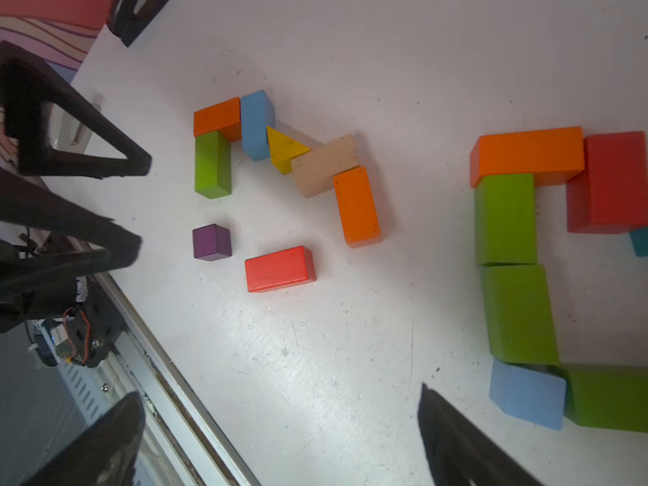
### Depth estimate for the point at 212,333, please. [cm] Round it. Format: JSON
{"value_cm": 30}

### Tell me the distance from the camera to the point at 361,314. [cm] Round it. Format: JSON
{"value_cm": 27}

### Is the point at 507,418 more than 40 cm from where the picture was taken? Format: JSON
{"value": false}

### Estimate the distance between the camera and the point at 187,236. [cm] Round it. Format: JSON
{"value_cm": 32}

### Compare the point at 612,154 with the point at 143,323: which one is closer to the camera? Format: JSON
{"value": "point at 612,154"}

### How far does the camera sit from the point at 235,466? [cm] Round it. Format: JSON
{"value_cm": 27}

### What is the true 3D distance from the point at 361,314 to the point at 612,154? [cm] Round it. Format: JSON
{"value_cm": 20}

